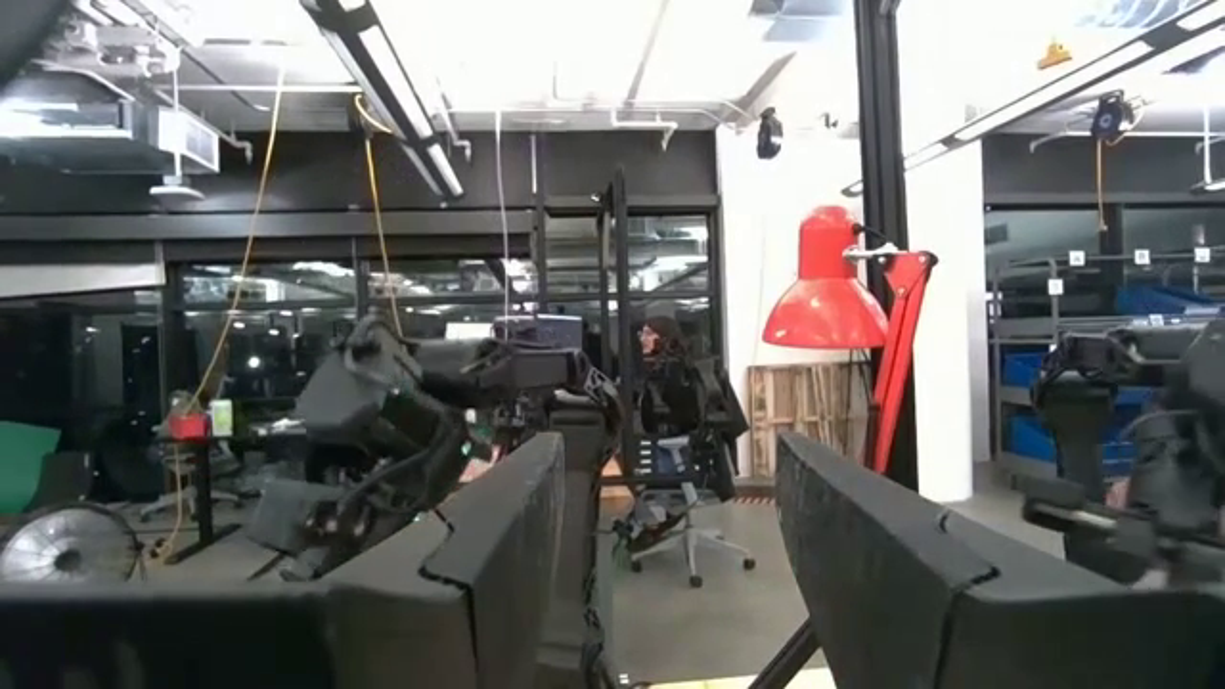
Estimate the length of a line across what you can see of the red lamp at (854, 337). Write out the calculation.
Actual size ≈ 13.4 cm
Edges: (770, 318), (911, 351)
Size in pixels = sqrt((911 - 770)^2 + (351 - 318)^2) = 145 px
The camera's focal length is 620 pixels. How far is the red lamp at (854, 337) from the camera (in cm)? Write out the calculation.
Distance = focal length * actual size / size in pixels = 620 * 13.4 / 145 = 57.3 cm
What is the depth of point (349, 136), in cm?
502.1
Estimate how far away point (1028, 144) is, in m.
5.07
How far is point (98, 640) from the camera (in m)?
0.04
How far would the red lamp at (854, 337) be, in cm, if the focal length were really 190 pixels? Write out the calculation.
Distance = focal length * actual size / size in pixels = 190 * 13.4 / 145 = 17.6 cm
